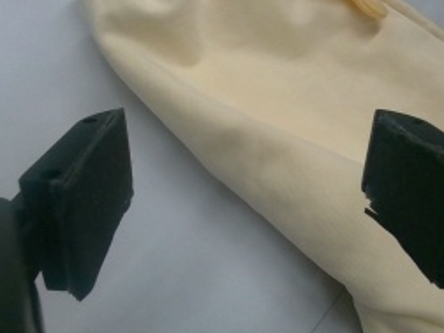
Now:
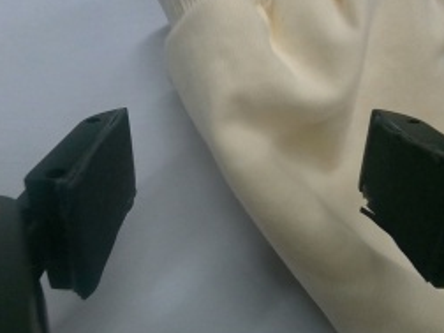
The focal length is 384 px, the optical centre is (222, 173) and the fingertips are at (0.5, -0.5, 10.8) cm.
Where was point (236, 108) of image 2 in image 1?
[110, 23]
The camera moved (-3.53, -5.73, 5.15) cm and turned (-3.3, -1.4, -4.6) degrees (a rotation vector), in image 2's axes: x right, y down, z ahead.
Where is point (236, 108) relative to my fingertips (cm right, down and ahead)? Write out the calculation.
Same point in image 1: (110, 23)
Lens distortion: small
With the camera's turn undone = (110, 23) rotated by (3.3, 1.4, 4.6) degrees = (131, -10)
Shift in y = -10 − 108 = -118 px
Pixels from centre = -10 − 173 = -183 px
Depth = (focal length × move down − pixels from centre × move ahead) ÷ shift = (384 × (-5.73) − (-183) × 5.15) ÷ (-118) = (-2200.32 − (-942.45)) ÷ (-118) = -1257.87 ÷ (-118) = 10.7 cm
Right of the camera = (x − centre x) × depth ÷ focal length = (236 − 222) × 10.7 ÷ 384 = 0.4 cm
Down from the camera = (y − centre y) × depth ÷ focal length = (108 − 173) × 10.7 ÷ 384 = -1.8 cm
From the fingertips = (right, down, depth) − fingertips = (0.4, -1.8, 10.7) − (0.5, -0.5, 10.8) = (-0.1, -1.3, -0.1) cm
Between the fingers? maybe
